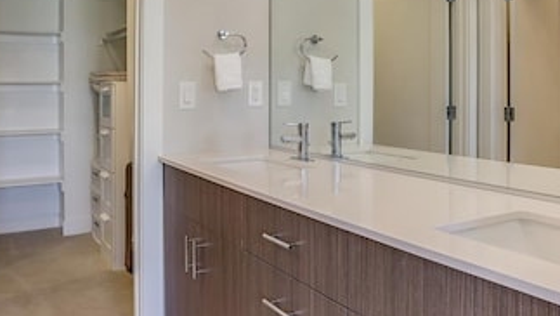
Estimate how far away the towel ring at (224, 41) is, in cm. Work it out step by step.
Opposite edges: (202, 50), (247, 49)
True size ≈ 21.1 cm
Size in pixels = √((247 - 202)² + (50 - 49)²) = 45 px
Focal length ≈ 550 px
Depth = focal length × true size / size in pixels = 550 × 21.1 / 45 = 257.9 cm
